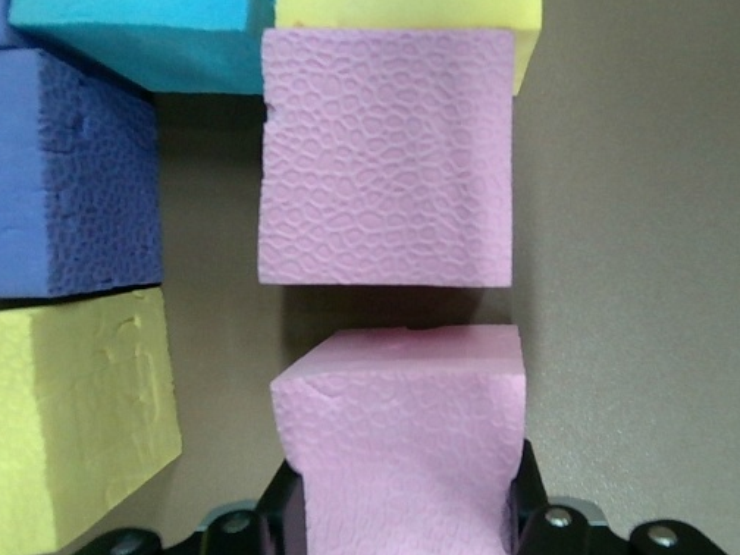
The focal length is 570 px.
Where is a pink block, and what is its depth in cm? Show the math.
Position in the image: (389, 129)
Edge pixels: (384, 283), (387, 31)
Size in the image = sqrt((387 - 384)**2 + (283 - 31)**2) = 252 px
Real size ~ 5.9 cm
Distance from the camera = focal length * real size / size in the image = 570 * 5.9 / 252 = 13.3 cm
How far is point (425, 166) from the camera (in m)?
0.134
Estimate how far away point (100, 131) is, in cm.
16.1
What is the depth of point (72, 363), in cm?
14.7
